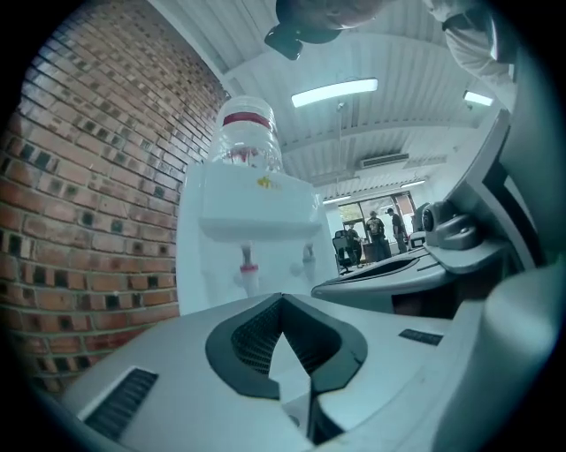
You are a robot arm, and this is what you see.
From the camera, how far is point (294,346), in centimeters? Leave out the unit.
8.2
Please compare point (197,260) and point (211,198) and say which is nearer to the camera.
point (197,260)
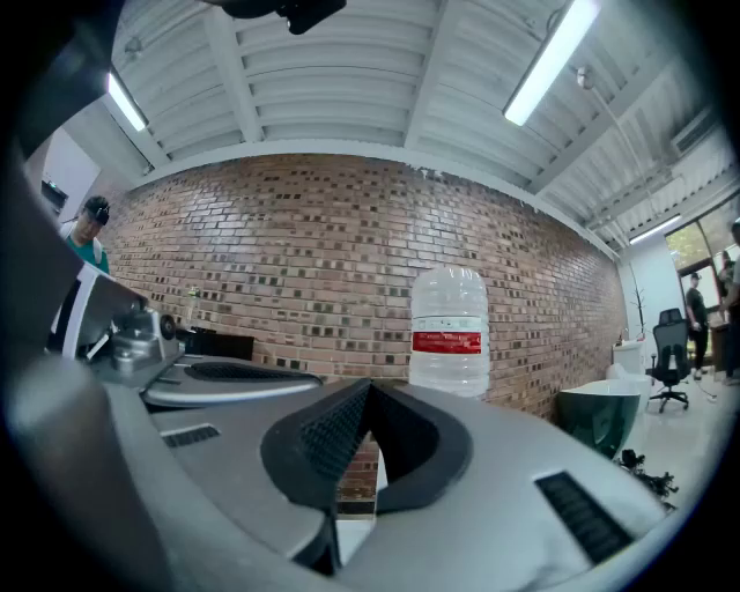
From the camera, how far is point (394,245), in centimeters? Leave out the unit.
100.5
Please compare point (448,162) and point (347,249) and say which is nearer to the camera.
point (347,249)
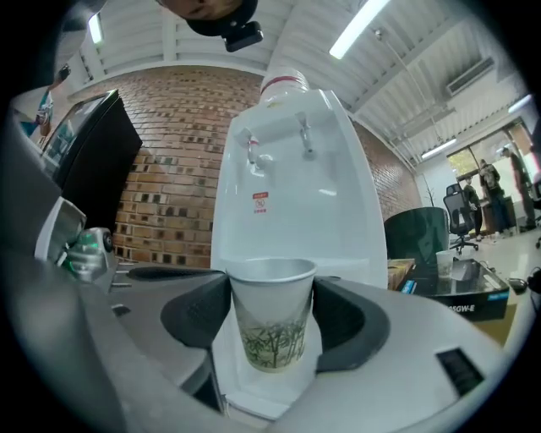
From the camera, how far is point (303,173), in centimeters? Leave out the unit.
23.0
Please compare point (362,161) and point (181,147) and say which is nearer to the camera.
point (362,161)
